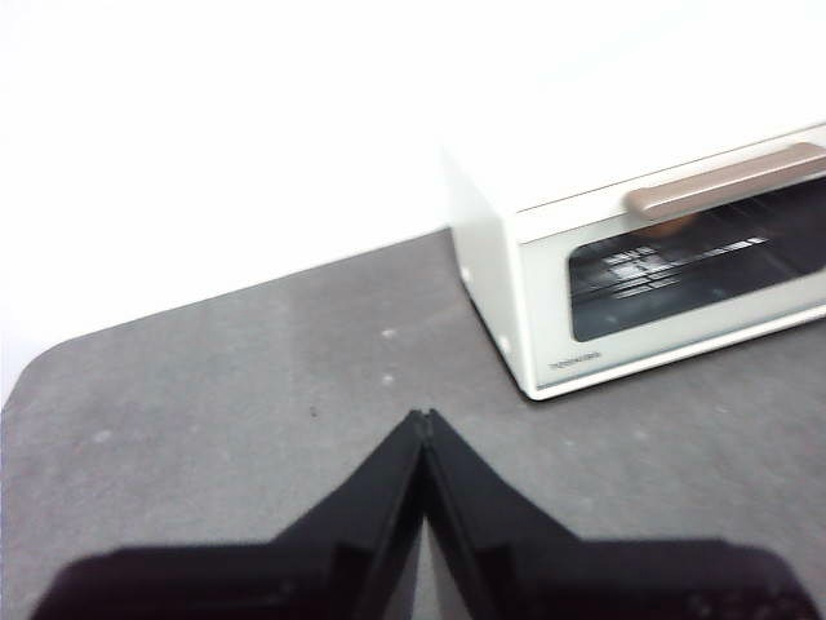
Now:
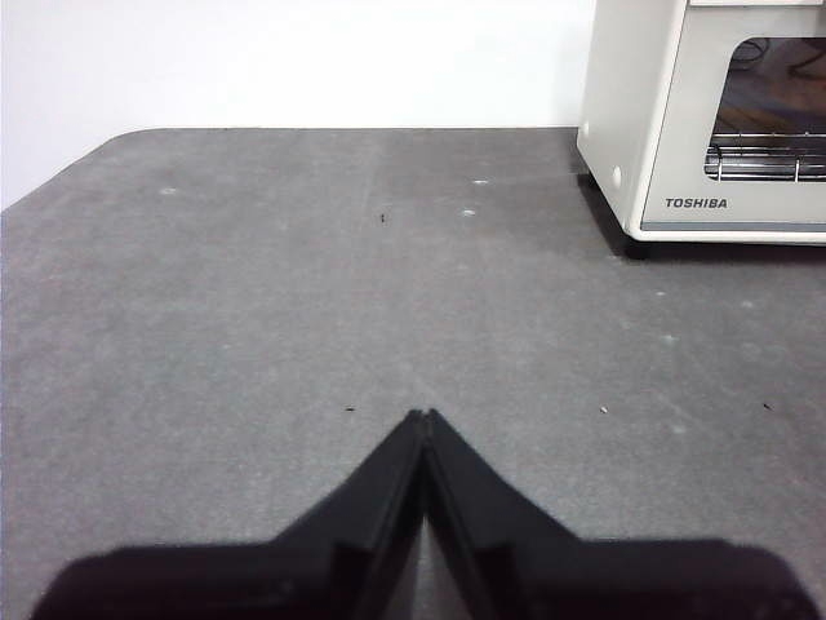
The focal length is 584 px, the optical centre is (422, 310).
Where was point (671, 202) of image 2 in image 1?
[555, 365]
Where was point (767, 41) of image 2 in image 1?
[592, 247]
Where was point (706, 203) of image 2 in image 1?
[583, 358]
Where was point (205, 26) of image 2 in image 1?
[81, 243]
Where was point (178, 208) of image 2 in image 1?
[118, 458]
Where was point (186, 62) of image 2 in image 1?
[72, 278]
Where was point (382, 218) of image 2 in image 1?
[313, 412]
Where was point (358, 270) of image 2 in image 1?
[308, 494]
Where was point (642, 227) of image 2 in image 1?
[538, 389]
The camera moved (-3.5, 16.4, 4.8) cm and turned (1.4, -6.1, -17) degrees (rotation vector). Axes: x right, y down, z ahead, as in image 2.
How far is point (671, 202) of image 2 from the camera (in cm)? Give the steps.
Match in image 1: (555, 365)
Lens distortion: small
Without the rotation = (555, 365) rotated by (-1.4, 6.1, 17) degrees = (597, 428)
Shift in y = 428 − 202 = 226 px
Pixels from centre = 428 − 310 = 118 px
Depth = (focal length × move down − pixels from centre × move ahead) / shift = (584 × 16.4 − 118 × 4.8) / 226 = (9577.6 − 566.4) / 226 = 9011.2 / 226 = 39.9 cm
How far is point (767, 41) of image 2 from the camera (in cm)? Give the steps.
Match in image 1: (592, 247)
Lens distortion: small
Without the rotation = (592, 247) rotated by (-1.4, 6.1, 17) degrees = (670, 323)
Shift in y = 323 − 41 = 282 px
Pixels from centre = 323 − 310 = 13 px
Depth = (focal length × move down − pixels from centre × move ahead) / shift = (584 × 16.4 − 13 × 4.8) / 282 = (9577.6 − 62.4) / 282 = 9515.2 / 282 = 33.7 cm
